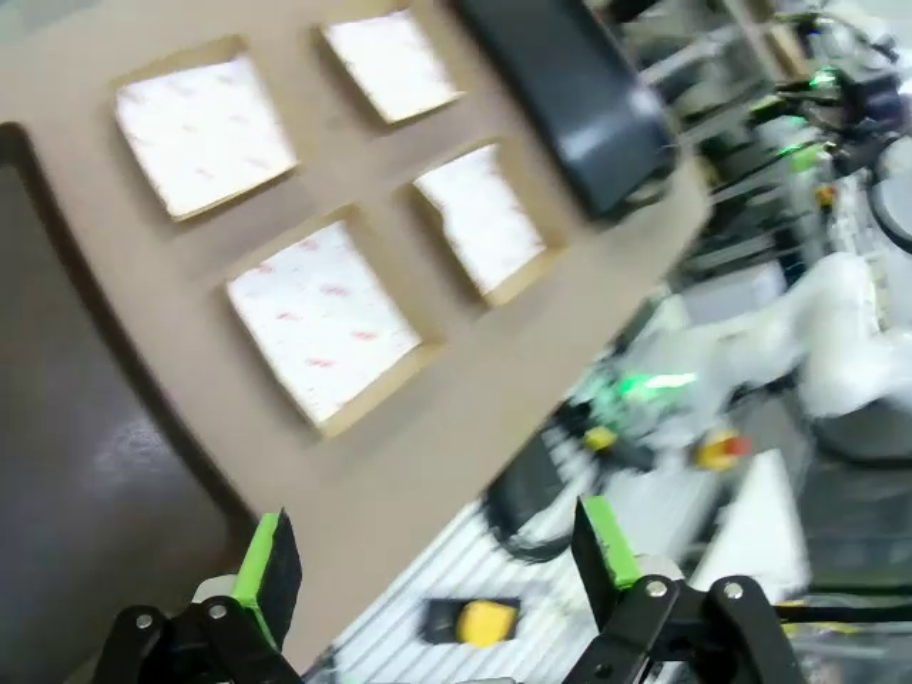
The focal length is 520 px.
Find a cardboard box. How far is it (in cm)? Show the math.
Position in the image: (517, 255)
Edge pixels: (451, 154), (539, 277)
Apparent size = sqrt((539 - 451)**2 + (277 - 154)**2) = 151 px
Real size ~ 15.5 cm
Distance from the camera = focal length * real size / apparent size = 520 * 15.5 / 151 = 53.4 cm
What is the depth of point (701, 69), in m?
2.00
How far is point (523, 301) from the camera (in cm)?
53.3
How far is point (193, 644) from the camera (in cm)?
8.3
